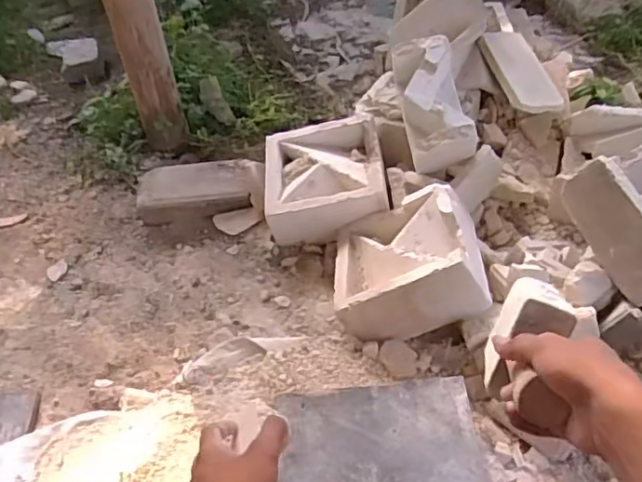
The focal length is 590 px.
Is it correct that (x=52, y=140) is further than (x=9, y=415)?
Yes

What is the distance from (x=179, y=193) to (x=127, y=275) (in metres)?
0.174

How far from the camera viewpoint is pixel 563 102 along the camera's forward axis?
3.576ft

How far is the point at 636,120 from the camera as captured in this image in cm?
101.1

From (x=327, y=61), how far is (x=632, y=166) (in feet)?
2.749

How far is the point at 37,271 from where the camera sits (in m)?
1.057

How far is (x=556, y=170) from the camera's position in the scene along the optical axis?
1056mm

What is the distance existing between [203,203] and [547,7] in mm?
1001

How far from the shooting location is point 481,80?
3.718 feet

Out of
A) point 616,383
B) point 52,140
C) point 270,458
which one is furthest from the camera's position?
point 52,140

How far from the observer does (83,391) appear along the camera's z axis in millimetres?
872

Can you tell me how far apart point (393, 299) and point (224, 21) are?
107.3cm

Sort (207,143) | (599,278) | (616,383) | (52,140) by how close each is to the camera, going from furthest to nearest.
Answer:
(52,140)
(207,143)
(599,278)
(616,383)

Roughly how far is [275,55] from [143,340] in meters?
0.852

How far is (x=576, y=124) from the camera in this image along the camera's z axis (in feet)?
3.549

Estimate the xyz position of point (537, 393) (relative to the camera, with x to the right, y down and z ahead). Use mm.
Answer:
(160, 113, 434)

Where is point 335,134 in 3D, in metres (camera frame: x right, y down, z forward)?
(0.026, -0.190, 1.047)

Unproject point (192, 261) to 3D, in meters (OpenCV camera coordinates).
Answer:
(-0.226, 0.037, 1.026)

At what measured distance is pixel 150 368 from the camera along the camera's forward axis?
0.885 meters

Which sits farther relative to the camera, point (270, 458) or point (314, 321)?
point (314, 321)

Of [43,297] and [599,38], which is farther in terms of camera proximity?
[599,38]

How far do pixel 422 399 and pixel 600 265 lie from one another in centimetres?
33.6

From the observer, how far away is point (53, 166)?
1.290 metres
